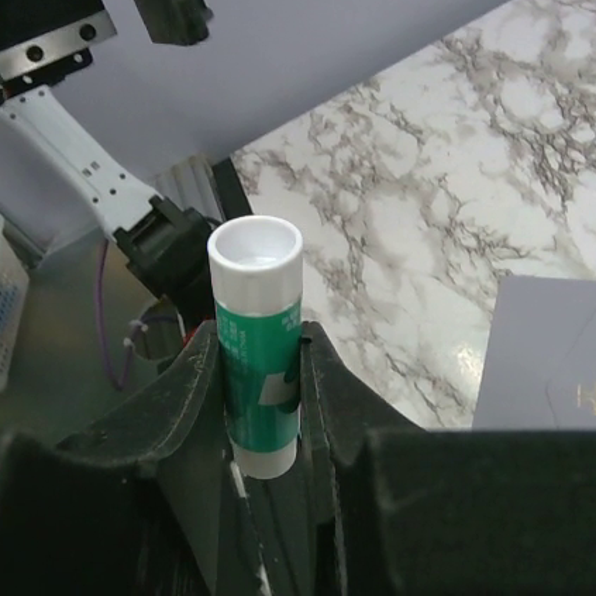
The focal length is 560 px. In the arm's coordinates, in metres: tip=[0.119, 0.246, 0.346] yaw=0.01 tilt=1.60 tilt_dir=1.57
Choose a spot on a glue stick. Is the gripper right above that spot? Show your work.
Glue stick: pixel (254, 250)
Where the gripper would land: (455, 587)
Offset right in the image ≈ 0.015 m, after correcting for the viewing angle (in raw pixels, the point is left of the landing spot)
Offset up in the image ≈ -0.008 m, after correcting for the viewing angle (in raw pixels, the point is above the landing spot)
Image right, in the arm's axes = (cos(yaw), sin(yaw)) = (cos(0.01), sin(0.01)) = (1.000, 0.010)
Image up, in the arm's axes = (-sin(yaw), cos(yaw)) = (-0.010, 1.000)
Move = offset right × image right + offset up × image up = 0.015 × (1.000, 0.010) + (-0.008) × (-0.010, 1.000) = (0.015, -0.008) m
Goal = tip + move = (0.119, 0.246) + (0.015, -0.008) = (0.134, 0.238) m
Length of the move = √(0.015² + (-0.008)²) = 0.017 m
Lined up (within 0.02 m)? 0.017 < 0.02, so yes
